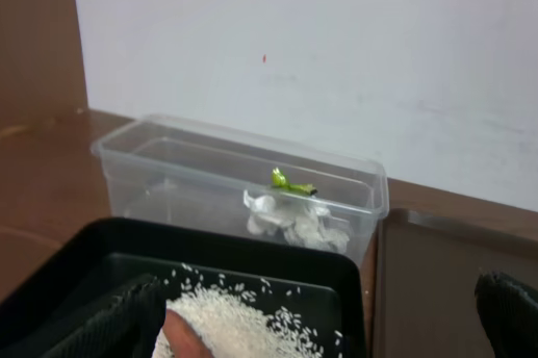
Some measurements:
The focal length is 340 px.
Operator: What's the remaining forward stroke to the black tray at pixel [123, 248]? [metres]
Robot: 0.207 m
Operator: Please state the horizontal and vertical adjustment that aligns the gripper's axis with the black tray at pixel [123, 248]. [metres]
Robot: left by 0.203 m, down by 0.153 m
